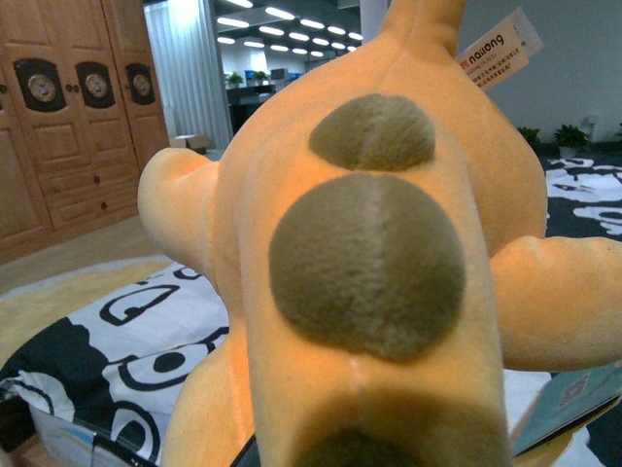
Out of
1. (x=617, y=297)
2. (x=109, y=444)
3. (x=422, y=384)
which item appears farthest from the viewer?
(x=109, y=444)

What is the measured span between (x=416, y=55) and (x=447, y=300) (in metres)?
0.100

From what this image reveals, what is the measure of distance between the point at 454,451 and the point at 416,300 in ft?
0.094

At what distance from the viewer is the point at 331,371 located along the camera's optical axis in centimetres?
7.7

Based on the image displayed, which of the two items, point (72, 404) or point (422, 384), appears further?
point (72, 404)

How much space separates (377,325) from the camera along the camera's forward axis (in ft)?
0.245

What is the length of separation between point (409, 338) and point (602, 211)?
3.056 feet

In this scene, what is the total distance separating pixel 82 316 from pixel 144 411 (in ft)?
0.629

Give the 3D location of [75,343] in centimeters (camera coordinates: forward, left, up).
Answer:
(46.2, 28.4, -12.8)

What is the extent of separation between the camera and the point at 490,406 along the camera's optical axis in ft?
0.246

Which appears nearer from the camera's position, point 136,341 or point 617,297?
point 617,297

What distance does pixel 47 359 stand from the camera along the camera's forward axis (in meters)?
0.452

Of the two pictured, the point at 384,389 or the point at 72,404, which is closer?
the point at 384,389

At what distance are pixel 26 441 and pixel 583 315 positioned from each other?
2.089ft

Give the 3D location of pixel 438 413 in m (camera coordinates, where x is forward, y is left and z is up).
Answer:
(0.073, -0.024, -0.033)

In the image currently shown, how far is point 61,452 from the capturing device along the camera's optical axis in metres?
0.429

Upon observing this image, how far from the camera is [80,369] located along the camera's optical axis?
0.433 metres

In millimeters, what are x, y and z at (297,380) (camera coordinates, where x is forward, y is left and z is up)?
(79, 3, -29)

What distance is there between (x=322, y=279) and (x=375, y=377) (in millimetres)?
22

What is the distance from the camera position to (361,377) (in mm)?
75

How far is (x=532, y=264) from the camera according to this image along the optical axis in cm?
11.4

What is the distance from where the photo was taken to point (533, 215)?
5.02 inches

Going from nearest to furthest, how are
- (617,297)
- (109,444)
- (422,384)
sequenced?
(422,384) → (617,297) → (109,444)
